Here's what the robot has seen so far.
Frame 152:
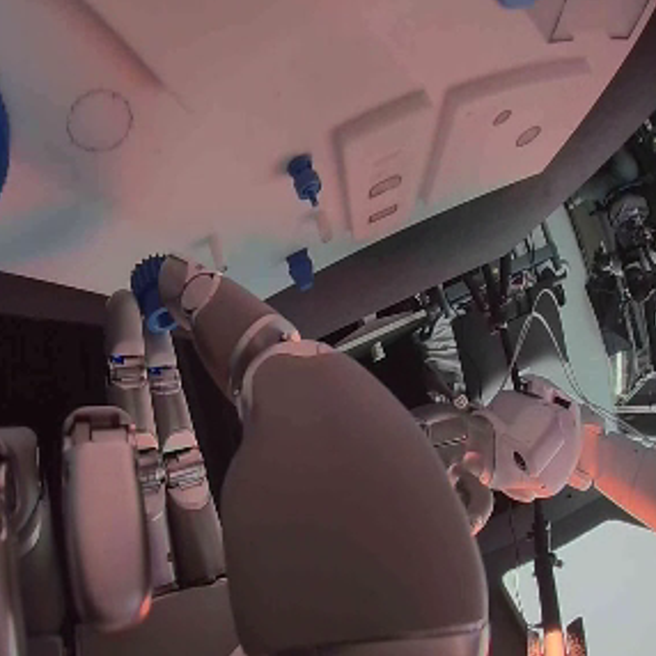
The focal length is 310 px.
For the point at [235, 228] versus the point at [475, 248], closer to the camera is the point at [235, 228].
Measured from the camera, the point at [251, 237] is 21 cm away.
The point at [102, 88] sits 7 cm from the camera.
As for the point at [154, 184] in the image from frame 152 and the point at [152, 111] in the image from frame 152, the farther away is the point at [154, 184] in the image from frame 152.
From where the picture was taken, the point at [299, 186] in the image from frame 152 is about 16 cm away.
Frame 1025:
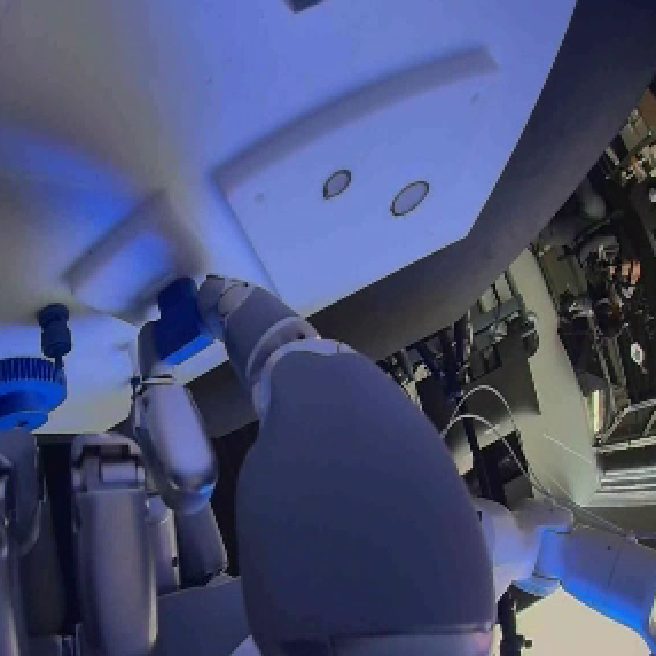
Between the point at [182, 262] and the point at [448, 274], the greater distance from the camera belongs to the point at [448, 274].
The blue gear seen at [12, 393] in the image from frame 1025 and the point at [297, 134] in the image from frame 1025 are 16 cm apart.
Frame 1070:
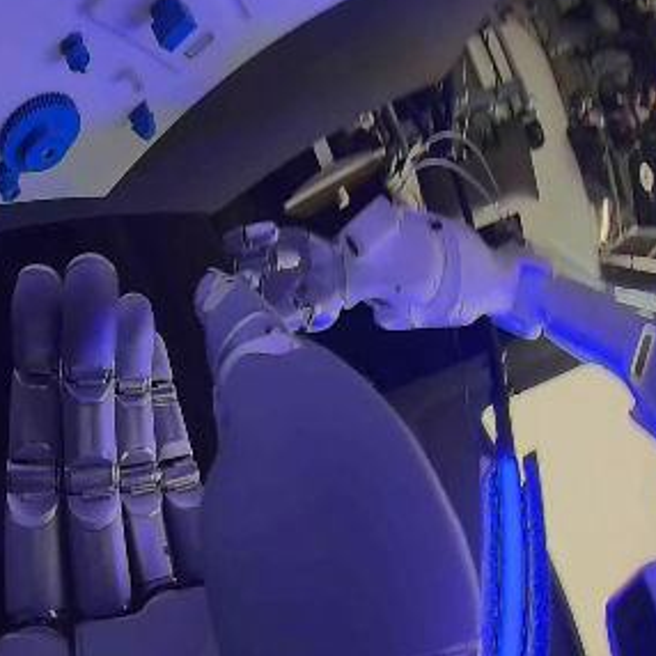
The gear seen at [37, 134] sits 13 cm from the camera.
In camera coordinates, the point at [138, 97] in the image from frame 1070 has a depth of 21 cm.
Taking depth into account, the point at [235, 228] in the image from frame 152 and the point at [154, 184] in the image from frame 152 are 7 cm apart.
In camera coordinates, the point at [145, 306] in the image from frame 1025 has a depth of 12 cm.
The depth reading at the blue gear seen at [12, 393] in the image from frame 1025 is 10 cm.
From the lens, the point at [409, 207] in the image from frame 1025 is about 16 cm away.
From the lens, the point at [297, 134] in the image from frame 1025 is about 10 cm away.
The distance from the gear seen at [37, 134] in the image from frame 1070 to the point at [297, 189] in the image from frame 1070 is 173 cm.
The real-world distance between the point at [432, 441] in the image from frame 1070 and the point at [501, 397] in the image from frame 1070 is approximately 134 cm.
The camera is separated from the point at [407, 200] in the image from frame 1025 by 16 cm.
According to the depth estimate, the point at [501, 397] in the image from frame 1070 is 68 cm from the camera.
